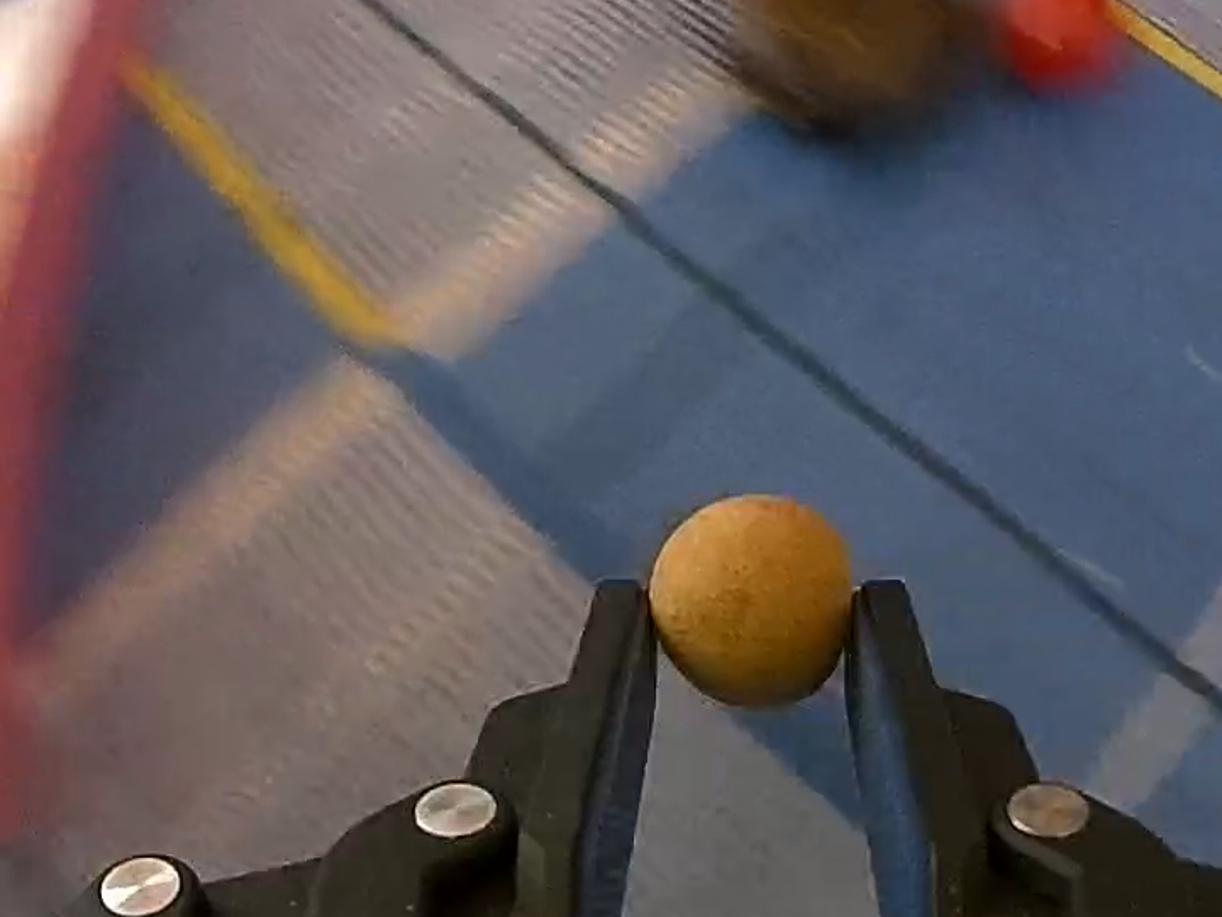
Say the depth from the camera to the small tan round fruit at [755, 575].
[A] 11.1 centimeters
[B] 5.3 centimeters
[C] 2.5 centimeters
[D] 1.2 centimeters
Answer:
A
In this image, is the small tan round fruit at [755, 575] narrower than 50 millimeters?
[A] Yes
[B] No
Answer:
A
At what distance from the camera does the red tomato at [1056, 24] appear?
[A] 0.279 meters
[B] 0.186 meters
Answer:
B
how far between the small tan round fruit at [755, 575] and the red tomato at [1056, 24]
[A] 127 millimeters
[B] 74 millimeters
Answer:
A
